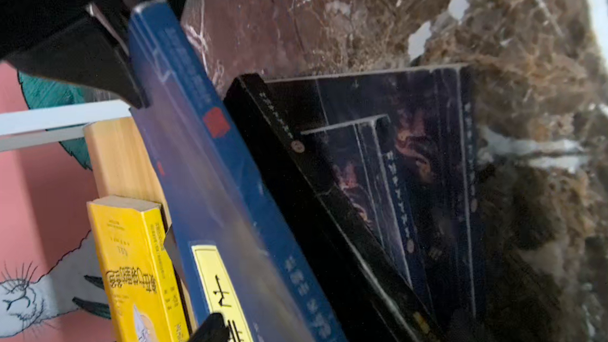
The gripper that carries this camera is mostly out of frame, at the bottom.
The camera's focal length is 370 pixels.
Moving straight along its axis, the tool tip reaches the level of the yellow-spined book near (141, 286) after 15.0 centimetres.
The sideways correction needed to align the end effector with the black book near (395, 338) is 2.0 centimetres to the right.
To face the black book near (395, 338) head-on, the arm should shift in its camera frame down.
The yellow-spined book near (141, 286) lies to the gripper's left.
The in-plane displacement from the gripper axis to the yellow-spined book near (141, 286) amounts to 16.1 centimetres to the left and 16.0 centimetres down.
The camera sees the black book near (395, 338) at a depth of 12.7 centimetres.
